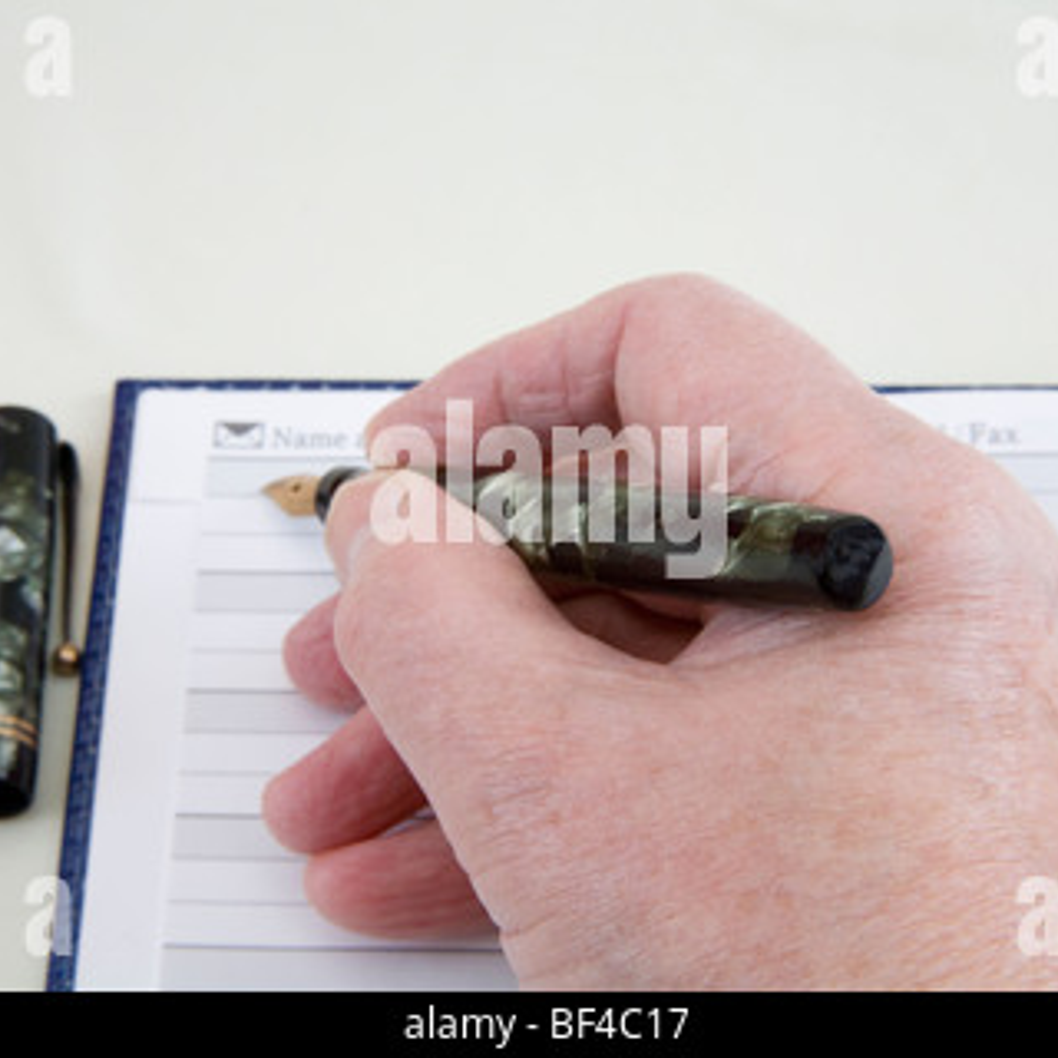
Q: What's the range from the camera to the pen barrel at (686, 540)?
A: 22.7 centimetres
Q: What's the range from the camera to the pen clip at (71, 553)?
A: 31.3 centimetres
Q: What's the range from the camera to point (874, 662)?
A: 22.1 centimetres
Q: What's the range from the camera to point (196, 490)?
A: 31.5 centimetres
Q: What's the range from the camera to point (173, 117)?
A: 36.6 centimetres
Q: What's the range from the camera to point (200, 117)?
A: 36.6 centimetres
